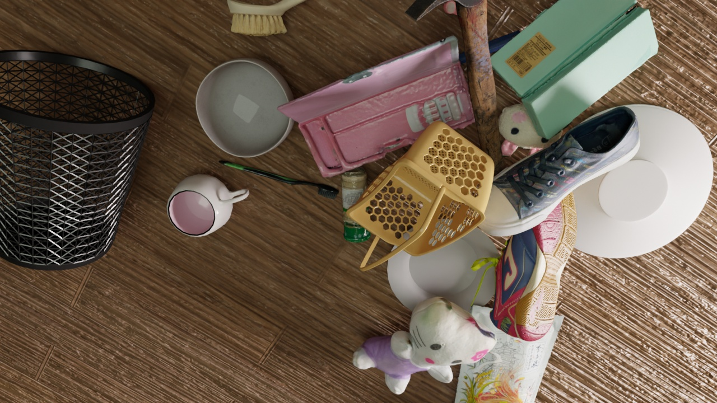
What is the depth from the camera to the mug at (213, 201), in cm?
76.9
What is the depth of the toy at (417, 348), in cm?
79.4
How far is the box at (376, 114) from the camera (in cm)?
67.8
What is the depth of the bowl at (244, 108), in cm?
71.8
